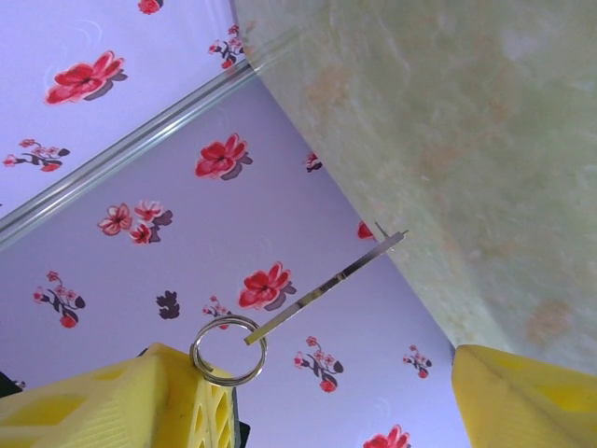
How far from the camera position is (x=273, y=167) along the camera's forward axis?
74.6 cm

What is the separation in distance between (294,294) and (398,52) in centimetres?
55.0

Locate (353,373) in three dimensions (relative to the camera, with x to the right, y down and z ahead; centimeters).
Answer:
(10.4, 29.8, 72.5)

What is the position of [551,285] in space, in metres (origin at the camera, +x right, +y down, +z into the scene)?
(0.186, 0.045, 0.267)

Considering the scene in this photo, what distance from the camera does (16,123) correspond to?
0.506 metres

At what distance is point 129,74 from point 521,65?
556mm

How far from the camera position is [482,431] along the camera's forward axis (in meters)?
0.079

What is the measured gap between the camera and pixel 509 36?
0.172 meters

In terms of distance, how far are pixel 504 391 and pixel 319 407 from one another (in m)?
0.727

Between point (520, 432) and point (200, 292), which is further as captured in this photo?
point (200, 292)

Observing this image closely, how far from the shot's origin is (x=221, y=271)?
0.728 meters

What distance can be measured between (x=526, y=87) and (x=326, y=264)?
1.902ft

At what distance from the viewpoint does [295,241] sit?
73.8 centimetres

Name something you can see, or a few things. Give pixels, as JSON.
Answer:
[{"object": "thin key", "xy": [326, 285]}]

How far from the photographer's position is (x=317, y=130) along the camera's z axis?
543mm

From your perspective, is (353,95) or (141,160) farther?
(141,160)

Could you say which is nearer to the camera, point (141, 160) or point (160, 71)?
point (160, 71)

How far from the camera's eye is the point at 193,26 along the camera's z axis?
551 millimetres
